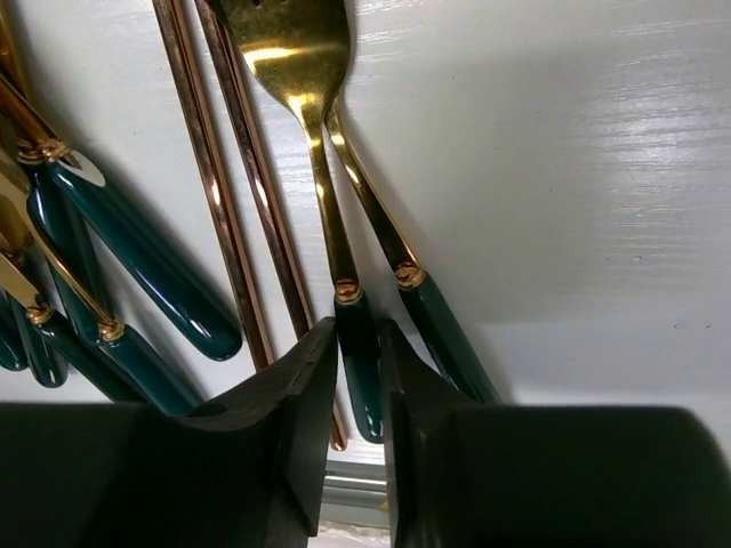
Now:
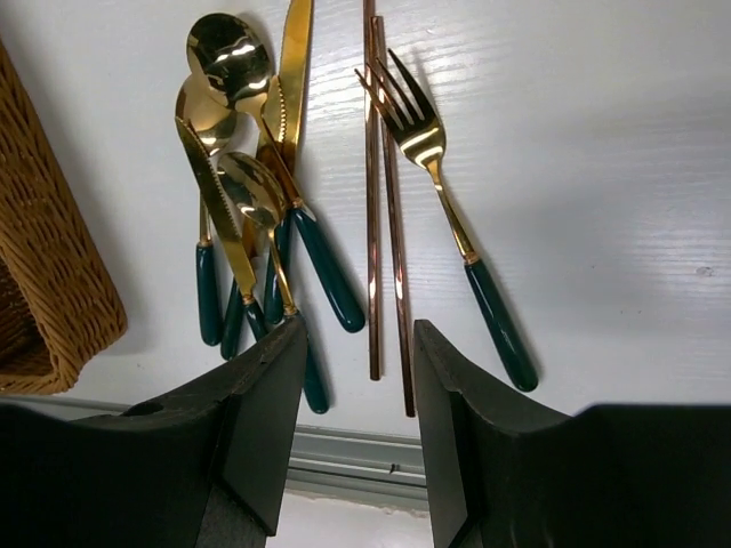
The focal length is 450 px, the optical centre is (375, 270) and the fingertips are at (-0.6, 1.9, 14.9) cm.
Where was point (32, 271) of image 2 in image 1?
out of view
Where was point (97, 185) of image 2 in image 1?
out of view
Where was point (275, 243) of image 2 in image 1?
[38, 227]
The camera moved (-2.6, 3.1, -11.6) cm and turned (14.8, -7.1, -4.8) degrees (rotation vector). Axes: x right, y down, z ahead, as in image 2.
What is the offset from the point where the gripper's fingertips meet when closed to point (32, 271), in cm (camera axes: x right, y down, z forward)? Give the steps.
In image 1: out of view, so can't triangulate
Depth ~ 27.6 cm
Right of the camera ~ -21.4 cm
Down from the camera ~ 0.0 cm
From the fingertips = (right, down, depth) - fingertips = (-21.4, 0.0, 27.6) - (-0.6, 1.9, 14.9) = (-20.8, -1.9, 12.7) cm
Would closing now pinch that exact spot? no
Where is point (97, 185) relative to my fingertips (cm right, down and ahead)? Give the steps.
In image 1: out of view, so can't triangulate
Depth ~ 30.4 cm
Right of the camera ~ -19.0 cm
Down from the camera ~ -5.8 cm
From the fingertips = (right, down, depth) - fingertips = (-19.0, -5.8, 30.4) - (-0.6, 1.9, 14.9) = (-18.4, -7.7, 15.5) cm
Would closing now pinch that exact spot? no
